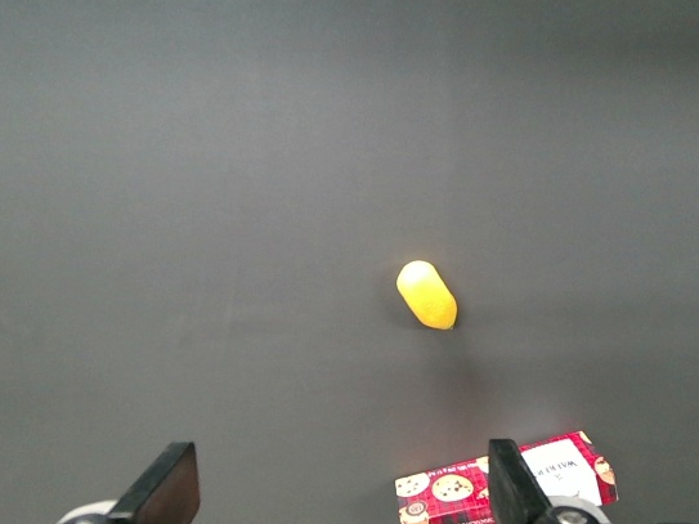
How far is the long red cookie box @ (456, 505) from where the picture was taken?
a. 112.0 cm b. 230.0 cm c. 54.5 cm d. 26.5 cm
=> c.
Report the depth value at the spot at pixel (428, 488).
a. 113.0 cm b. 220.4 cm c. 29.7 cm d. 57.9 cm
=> d.
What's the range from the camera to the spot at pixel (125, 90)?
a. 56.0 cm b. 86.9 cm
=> a.
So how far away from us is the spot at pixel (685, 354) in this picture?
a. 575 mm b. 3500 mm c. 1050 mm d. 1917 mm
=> a.
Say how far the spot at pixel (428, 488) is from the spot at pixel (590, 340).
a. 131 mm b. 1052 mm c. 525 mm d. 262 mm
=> d.
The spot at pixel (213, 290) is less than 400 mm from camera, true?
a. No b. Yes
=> a.
